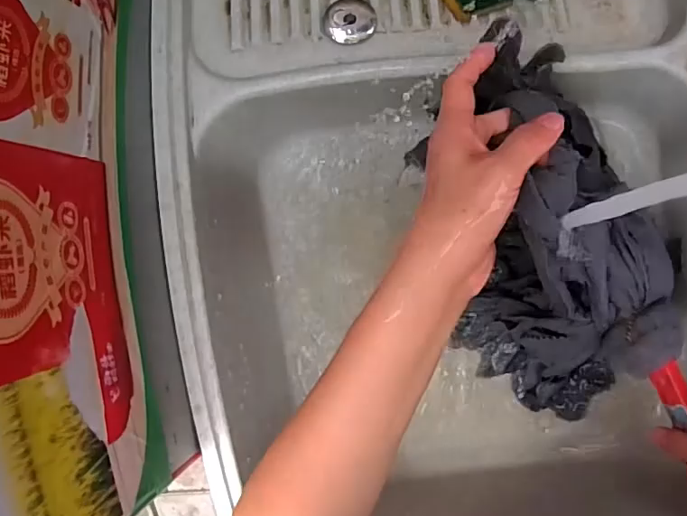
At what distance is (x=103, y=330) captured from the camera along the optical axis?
1.171ft

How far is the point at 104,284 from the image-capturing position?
367mm

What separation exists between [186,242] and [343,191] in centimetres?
21.4

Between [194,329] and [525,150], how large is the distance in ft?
1.010

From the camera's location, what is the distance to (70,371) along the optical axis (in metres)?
0.315

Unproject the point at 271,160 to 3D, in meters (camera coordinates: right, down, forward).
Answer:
(-0.079, -0.108, 0.600)

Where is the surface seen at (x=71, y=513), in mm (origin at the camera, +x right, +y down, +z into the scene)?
(-169, 137, 279)

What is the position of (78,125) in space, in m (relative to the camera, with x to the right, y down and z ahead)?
(-0.186, -0.102, 0.355)

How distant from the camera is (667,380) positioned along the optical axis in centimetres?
40.0

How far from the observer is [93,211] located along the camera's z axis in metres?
0.364

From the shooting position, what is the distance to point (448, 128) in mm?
296

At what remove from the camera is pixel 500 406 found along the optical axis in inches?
23.51

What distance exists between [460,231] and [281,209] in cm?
36.7

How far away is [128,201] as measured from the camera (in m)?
0.413

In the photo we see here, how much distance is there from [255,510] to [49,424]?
0.436 ft

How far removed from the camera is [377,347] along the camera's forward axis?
0.278m

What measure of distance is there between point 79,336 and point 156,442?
0.113 meters

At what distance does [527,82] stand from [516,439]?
39.4 centimetres
